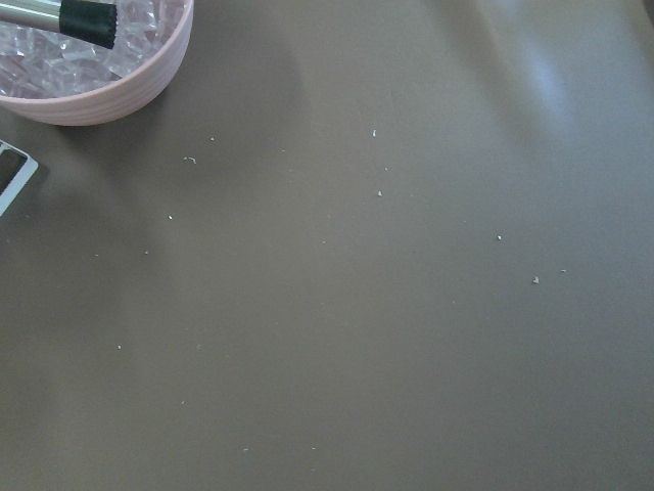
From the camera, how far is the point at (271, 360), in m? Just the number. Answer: 0.379
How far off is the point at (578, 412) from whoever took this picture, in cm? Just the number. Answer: 39.2
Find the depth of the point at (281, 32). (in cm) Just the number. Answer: 45.8
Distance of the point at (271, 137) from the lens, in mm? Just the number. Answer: 428
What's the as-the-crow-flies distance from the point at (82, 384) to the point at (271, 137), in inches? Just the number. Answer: 10.0
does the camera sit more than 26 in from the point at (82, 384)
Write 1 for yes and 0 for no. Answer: 0
